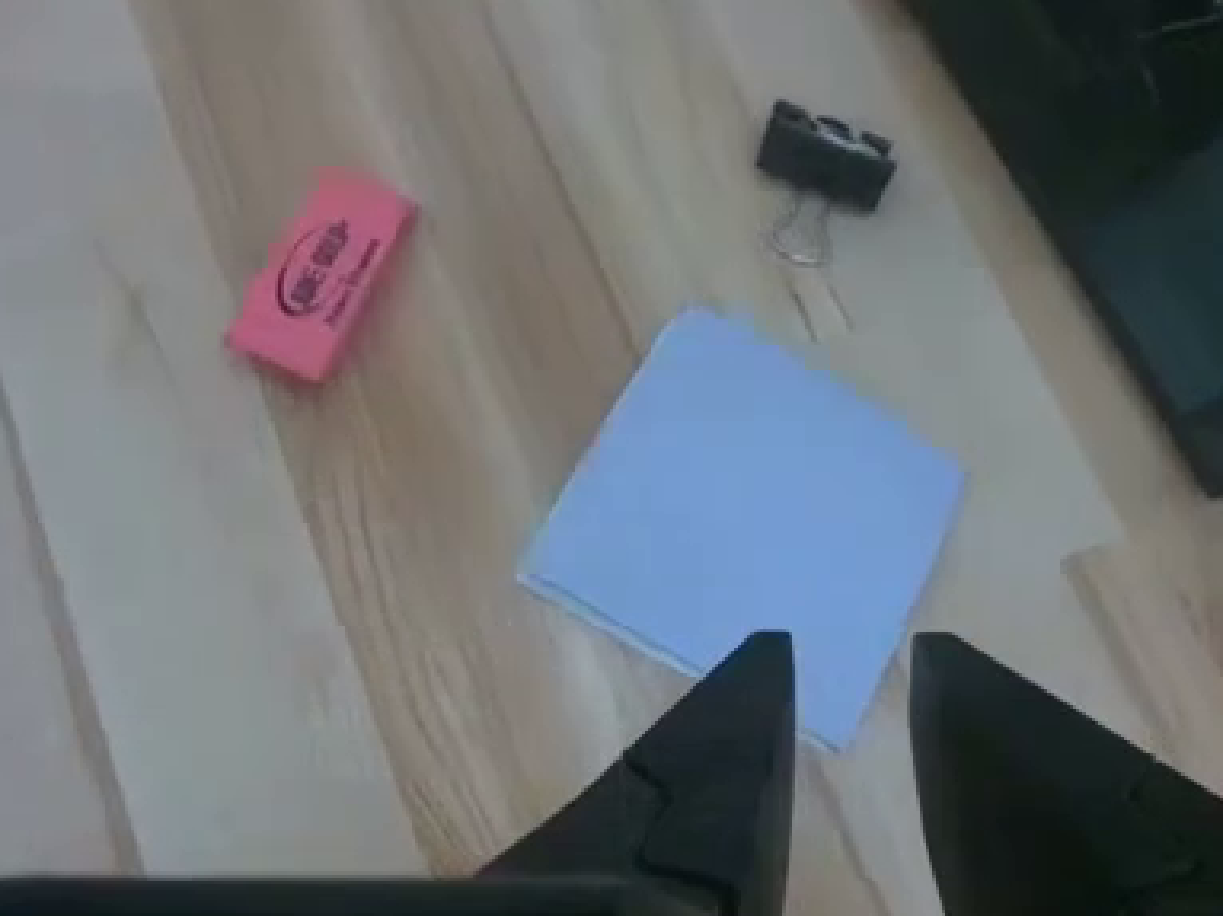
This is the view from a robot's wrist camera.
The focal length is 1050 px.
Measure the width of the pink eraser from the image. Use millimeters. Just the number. 21
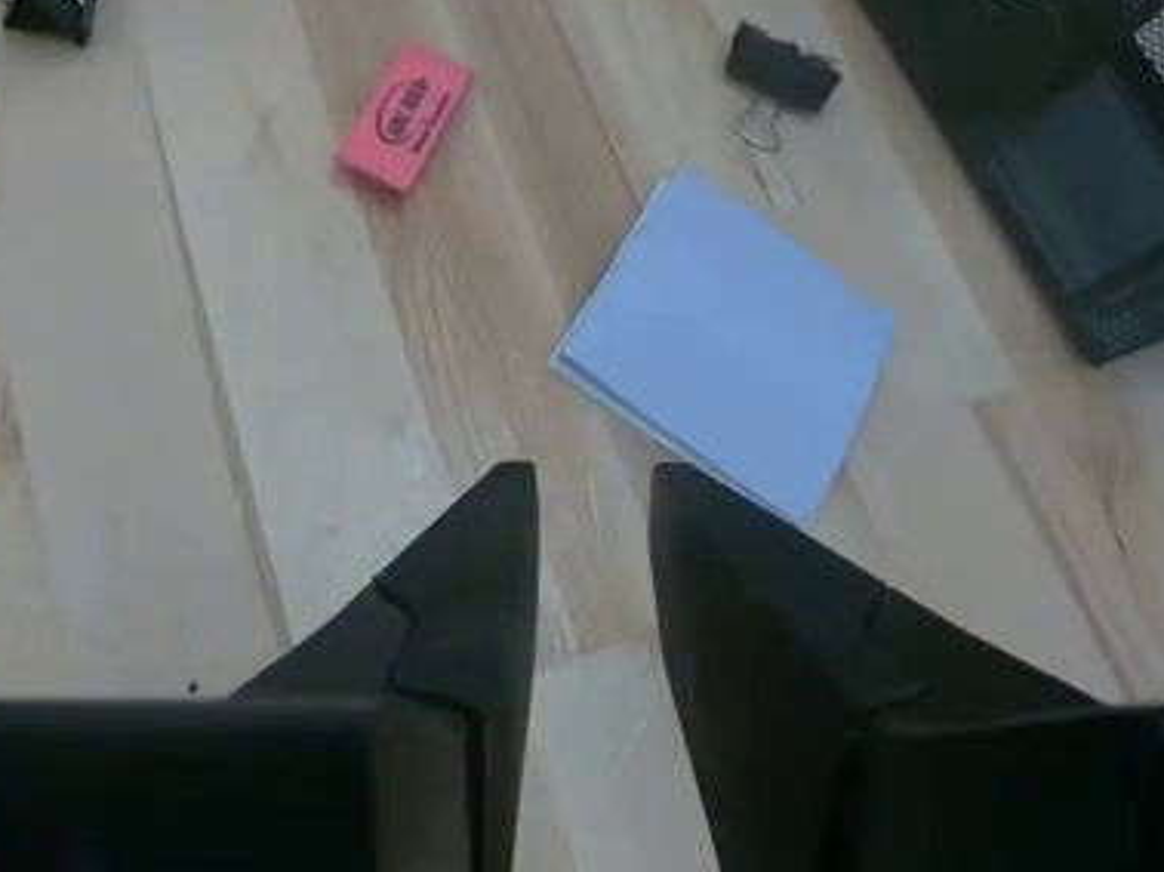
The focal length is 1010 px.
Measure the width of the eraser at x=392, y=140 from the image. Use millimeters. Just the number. 22
